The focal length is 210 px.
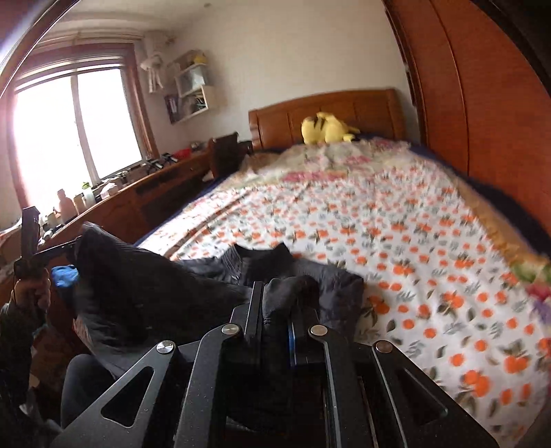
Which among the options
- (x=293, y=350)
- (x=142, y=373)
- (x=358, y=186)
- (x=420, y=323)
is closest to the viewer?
(x=142, y=373)

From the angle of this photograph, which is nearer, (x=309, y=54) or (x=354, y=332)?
(x=354, y=332)

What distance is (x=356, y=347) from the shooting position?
68 millimetres

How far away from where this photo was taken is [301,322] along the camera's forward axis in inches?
3.27

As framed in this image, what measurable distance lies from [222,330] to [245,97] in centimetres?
226.1

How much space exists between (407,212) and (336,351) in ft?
1.769

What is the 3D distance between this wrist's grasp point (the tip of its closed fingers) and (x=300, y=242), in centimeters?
36.4

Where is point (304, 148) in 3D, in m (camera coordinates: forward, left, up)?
(1.600, -0.236, 0.685)

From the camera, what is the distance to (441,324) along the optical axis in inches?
7.42

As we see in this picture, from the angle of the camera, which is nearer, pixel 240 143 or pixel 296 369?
pixel 296 369

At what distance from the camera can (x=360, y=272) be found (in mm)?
344

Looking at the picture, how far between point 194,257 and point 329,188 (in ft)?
1.888

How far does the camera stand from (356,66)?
4.496ft

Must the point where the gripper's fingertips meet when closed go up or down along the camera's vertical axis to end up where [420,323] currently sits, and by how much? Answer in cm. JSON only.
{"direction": "down", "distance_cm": 8.0}

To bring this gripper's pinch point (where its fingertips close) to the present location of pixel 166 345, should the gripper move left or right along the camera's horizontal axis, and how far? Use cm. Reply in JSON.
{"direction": "left", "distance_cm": 4.2}

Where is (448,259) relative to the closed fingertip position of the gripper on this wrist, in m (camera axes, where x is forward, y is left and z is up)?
(0.155, -0.311, -0.009)

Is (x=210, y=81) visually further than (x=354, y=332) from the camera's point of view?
Yes

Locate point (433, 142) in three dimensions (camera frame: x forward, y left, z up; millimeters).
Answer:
(916, -947, 542)

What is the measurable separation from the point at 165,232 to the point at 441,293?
83.0 cm

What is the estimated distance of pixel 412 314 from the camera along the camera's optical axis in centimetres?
22.9

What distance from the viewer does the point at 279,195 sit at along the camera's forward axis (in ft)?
2.787

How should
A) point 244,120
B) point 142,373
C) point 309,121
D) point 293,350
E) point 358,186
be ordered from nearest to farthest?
point 142,373, point 293,350, point 358,186, point 309,121, point 244,120

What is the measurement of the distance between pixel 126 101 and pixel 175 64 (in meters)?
0.697

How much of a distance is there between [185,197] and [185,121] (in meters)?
1.116

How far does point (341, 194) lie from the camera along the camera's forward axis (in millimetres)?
721

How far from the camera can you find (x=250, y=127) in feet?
6.197

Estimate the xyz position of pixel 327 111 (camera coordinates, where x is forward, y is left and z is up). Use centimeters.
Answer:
(160.8, -46.3, 108.0)
